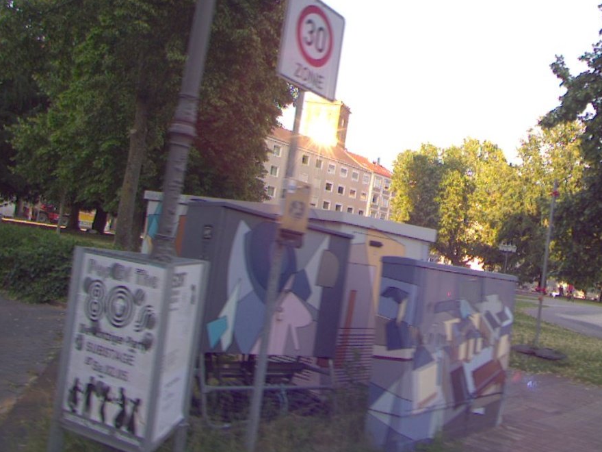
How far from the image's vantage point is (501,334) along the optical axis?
5.96 metres

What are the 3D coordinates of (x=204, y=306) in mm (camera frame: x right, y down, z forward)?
(-525, 439, 3918)

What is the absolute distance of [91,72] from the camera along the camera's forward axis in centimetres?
2647

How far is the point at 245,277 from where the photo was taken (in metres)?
5.02

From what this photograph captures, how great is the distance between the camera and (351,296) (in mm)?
6326

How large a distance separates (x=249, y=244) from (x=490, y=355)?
7.82 feet

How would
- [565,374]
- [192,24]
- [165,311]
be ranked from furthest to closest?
[565,374] → [192,24] → [165,311]

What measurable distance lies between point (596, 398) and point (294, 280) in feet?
16.2

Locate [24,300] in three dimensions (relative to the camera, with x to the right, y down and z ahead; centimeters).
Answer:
(-427, 117, 1154)

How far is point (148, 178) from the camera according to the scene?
25.6m

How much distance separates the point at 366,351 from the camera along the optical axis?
6583 mm

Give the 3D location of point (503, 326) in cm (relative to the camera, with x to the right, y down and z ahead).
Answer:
(186, 88, 597)

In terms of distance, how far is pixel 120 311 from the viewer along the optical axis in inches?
136

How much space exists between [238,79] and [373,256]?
1167 centimetres

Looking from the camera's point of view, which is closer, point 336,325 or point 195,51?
point 195,51

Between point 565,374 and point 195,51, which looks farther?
point 565,374

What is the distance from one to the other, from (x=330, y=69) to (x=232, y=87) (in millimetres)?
12702

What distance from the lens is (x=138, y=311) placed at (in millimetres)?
3379

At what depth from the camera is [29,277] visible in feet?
39.9

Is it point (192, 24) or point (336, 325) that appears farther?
point (336, 325)

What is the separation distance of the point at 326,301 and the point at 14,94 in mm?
39998

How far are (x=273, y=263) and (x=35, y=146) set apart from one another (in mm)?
29224

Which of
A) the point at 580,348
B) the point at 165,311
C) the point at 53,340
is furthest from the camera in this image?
the point at 580,348
